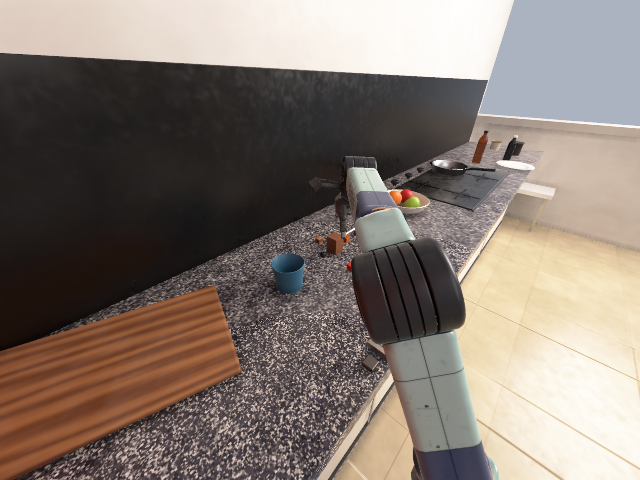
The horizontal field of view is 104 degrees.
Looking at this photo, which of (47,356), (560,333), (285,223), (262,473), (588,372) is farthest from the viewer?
(560,333)

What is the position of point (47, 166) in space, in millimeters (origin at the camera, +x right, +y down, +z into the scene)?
(-626, -169, 580)

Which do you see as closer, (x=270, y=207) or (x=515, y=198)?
(x=270, y=207)

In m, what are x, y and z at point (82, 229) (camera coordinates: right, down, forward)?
(-0.628, -0.028, 0.669)

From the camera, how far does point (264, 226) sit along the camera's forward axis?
113.9 centimetres

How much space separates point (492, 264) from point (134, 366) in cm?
287.2

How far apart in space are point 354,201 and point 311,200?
0.888 meters

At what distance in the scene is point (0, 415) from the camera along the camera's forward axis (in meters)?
0.512

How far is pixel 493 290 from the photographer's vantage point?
2189 millimetres

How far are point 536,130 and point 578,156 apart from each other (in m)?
0.503

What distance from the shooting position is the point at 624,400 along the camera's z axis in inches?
56.61

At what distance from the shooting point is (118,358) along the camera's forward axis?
620mm

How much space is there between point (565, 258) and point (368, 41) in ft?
9.383

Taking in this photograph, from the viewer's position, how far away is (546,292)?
2.177 meters

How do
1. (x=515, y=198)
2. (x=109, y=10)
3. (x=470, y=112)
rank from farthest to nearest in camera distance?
1. (x=515, y=198)
2. (x=470, y=112)
3. (x=109, y=10)

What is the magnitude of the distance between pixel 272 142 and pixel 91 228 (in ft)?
2.113

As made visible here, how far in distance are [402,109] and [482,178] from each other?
79.3cm

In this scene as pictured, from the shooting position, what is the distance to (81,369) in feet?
1.953

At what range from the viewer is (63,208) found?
62.6cm

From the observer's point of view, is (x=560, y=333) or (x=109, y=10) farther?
(x=560, y=333)

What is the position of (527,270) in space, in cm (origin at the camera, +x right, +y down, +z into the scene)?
(199.6, 29.3, 243.1)

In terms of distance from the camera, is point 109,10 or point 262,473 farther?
point 109,10

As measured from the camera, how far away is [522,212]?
3.294 m
